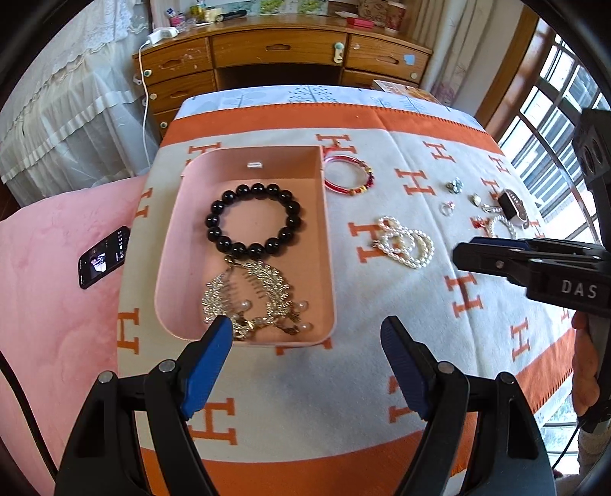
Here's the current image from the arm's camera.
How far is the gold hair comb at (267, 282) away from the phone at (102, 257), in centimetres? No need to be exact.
About 39 cm.
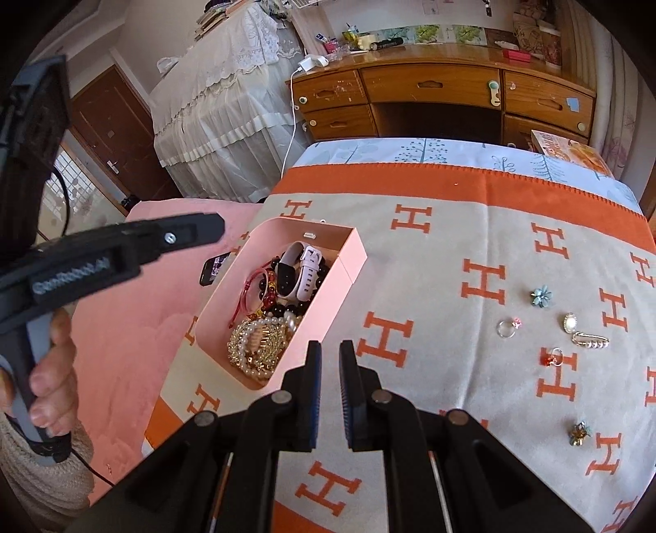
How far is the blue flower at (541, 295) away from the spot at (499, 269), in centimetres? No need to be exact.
About 5 cm.
